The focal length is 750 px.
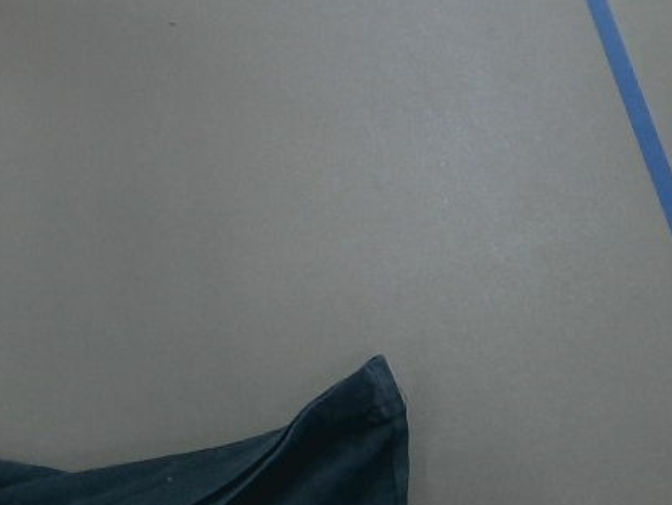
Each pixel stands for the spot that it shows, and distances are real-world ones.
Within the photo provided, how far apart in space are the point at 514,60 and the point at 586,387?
0.164 m

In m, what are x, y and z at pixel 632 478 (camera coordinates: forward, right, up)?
(0.286, 0.115, -0.088)

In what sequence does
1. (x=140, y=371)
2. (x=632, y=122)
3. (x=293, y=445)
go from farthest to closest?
(x=632, y=122) > (x=140, y=371) > (x=293, y=445)

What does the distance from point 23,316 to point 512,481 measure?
0.732 feet

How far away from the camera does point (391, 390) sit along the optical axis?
1.012 feet

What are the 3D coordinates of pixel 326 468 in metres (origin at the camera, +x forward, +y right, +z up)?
(0.297, -0.004, -0.086)

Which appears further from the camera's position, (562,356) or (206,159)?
(206,159)

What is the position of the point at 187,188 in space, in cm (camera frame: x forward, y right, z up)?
(35.7, -7.0, 3.0)

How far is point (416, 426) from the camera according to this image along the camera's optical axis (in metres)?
0.303

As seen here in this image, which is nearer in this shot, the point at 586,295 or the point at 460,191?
the point at 586,295

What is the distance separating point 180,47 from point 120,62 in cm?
3.1

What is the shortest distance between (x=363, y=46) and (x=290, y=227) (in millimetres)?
105

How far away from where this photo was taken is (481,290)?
0.322m

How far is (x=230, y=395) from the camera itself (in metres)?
0.317

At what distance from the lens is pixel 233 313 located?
330mm

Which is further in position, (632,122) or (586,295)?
(632,122)

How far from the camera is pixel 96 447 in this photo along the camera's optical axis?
0.315 m

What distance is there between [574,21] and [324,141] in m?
0.139

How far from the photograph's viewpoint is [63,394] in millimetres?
325

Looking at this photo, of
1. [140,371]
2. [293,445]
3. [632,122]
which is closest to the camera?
[293,445]

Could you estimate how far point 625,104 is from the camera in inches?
13.78

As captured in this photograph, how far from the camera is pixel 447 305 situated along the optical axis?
1.055 ft
